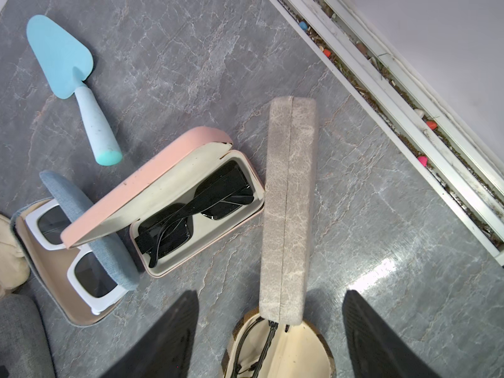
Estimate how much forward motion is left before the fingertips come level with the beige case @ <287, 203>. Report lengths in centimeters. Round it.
7

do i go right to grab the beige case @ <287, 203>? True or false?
true

